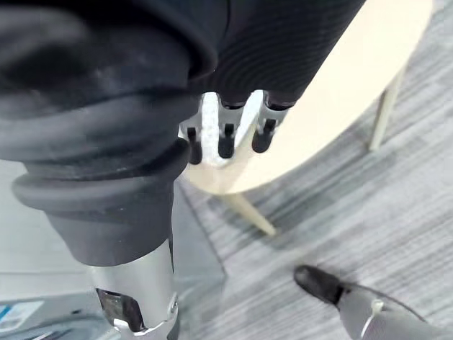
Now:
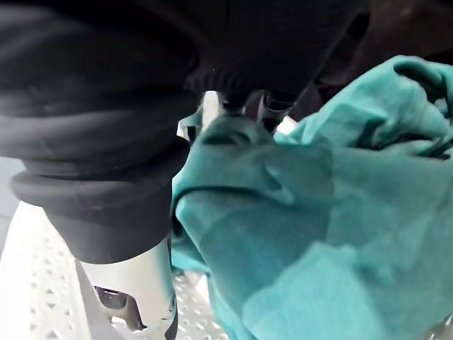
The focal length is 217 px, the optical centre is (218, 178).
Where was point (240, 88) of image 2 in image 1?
on the gripper
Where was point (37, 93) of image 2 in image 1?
on the gripper
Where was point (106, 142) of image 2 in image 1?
on the gripper
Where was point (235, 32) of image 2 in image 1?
on the gripper
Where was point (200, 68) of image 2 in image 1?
on the gripper
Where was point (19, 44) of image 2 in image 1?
on the gripper
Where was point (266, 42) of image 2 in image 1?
on the gripper
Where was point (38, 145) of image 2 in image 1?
on the gripper
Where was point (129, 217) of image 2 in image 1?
on the gripper
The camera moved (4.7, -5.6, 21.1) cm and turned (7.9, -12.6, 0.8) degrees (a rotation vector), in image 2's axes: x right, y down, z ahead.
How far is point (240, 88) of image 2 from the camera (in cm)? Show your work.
In image 1: it moves with the camera, so can't triangulate
Estimated depth ~ 7.0 cm
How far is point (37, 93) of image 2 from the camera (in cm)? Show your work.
In image 1: it moves with the camera, so can't triangulate
Estimated depth ~ 4.3 cm
